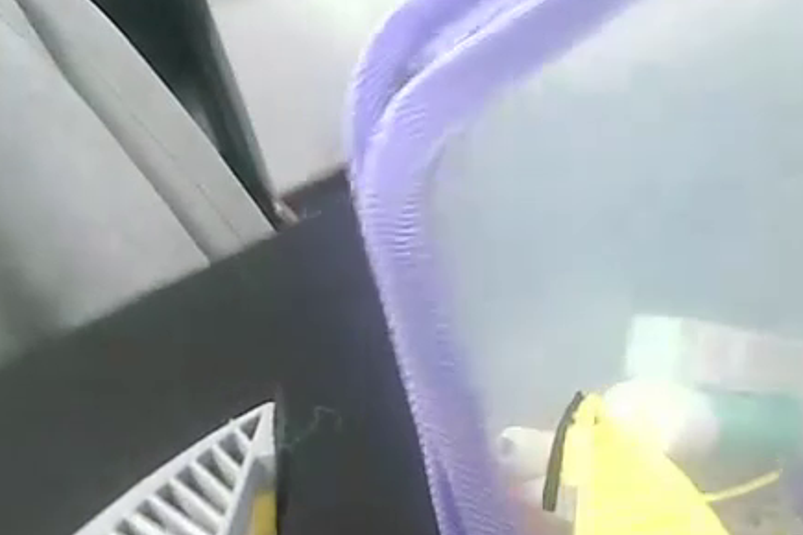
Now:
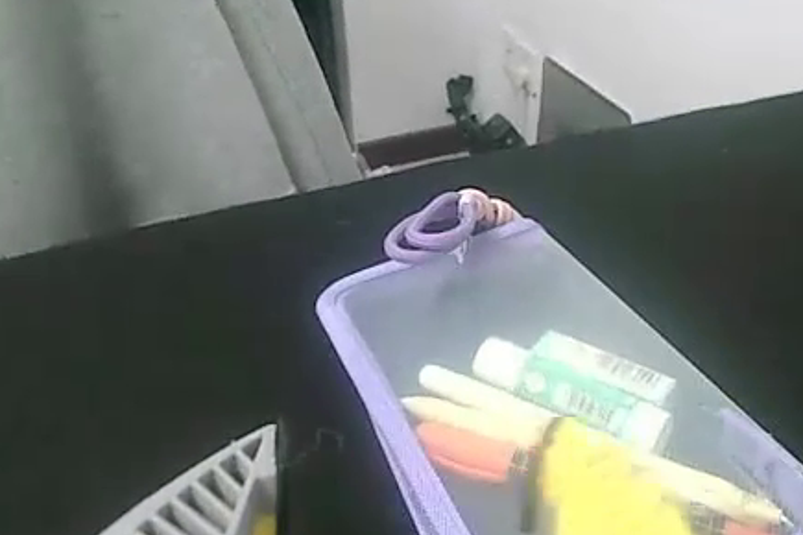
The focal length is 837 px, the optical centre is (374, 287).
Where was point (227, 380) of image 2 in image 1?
hidden
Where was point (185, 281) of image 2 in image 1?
[108, 377]
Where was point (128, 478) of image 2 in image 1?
out of view
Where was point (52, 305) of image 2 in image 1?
out of view
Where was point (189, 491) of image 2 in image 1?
on the gripper
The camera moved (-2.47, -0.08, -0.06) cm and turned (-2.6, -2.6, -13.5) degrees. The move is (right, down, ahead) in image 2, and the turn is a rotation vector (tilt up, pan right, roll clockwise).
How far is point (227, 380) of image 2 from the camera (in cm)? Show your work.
In image 1: hidden, so can't triangulate
Depth by eye ~ 39.9 cm
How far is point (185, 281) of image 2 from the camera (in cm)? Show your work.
In image 1: (108, 377)
Lens distortion: small
Without the rotation = (108, 377) rotated by (2.6, 2.6, 13.5) degrees = (140, 279)
Disparity in x = 140 - 185 = -45 px
Pixels from centre = 140 - 374 = -234 px
Depth = (focal length * move right - pixels from centre * move ahead) / disparity = (837 * (-2.47) - (-234) * (-0.06)) / (-45) = (-2067.39 - 14.04) / (-45) = -2081.43 / (-45) = 46.3 cm
